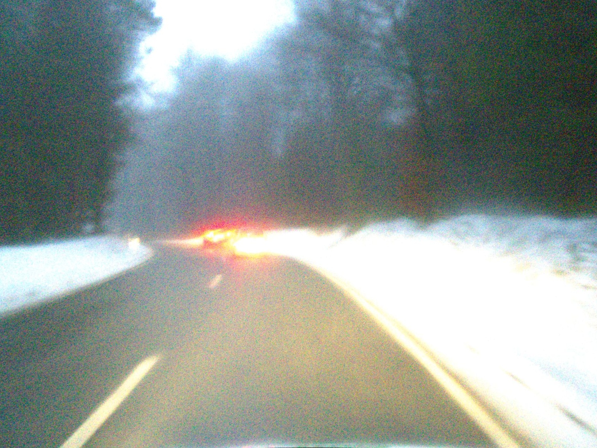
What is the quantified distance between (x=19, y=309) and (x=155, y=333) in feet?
13.4

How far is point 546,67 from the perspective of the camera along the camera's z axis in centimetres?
1350

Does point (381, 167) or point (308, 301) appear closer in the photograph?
point (308, 301)

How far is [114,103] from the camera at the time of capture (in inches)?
1168

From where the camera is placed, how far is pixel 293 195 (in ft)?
175

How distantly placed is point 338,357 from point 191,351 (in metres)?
1.77

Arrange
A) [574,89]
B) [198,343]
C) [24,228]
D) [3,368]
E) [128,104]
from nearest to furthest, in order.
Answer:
1. [3,368]
2. [198,343]
3. [574,89]
4. [24,228]
5. [128,104]

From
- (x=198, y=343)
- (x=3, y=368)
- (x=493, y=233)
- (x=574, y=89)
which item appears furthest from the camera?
(x=493, y=233)

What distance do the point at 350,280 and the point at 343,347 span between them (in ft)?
28.9

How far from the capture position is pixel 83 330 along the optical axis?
8671 mm

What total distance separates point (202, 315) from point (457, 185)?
48.0 ft

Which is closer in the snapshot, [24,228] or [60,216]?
[24,228]

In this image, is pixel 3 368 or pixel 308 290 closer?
pixel 3 368

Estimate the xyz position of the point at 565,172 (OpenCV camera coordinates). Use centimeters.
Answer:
(689, -127, 1539)

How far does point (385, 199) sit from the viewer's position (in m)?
29.6

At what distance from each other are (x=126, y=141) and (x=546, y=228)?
3312 centimetres

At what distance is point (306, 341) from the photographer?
7759 millimetres

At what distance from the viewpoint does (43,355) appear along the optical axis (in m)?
7.03

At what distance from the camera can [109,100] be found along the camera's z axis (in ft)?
96.8

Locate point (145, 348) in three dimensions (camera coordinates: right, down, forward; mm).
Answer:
(-1866, 1444, 7413)

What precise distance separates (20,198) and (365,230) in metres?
16.5

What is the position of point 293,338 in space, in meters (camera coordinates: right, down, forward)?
(-0.06, 1.43, 7.89)

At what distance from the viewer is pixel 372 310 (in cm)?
1048
